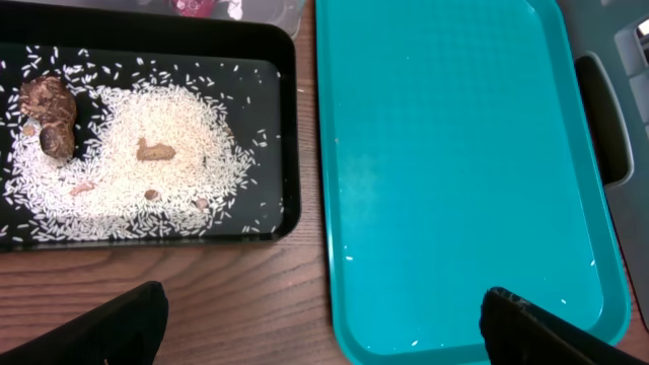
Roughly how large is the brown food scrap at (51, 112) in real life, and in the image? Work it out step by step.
Actual size ≈ 6.5 cm
Edge pixels: (34, 79), (73, 154)
Apparent size = √((73 − 34)² + (154 − 79)²) = 85 px
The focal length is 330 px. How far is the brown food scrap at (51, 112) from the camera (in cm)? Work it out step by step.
Depth = focal length × actual size / apparent size = 330 × 6.5 / 85 = 25.2 cm
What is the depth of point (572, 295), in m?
0.33
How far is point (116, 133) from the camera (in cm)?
27.0
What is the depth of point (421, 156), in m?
0.33
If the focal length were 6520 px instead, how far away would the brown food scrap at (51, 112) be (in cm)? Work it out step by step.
Depth = focal length × actual size / apparent size = 6520 × 6.5 / 85 = 498.6 cm
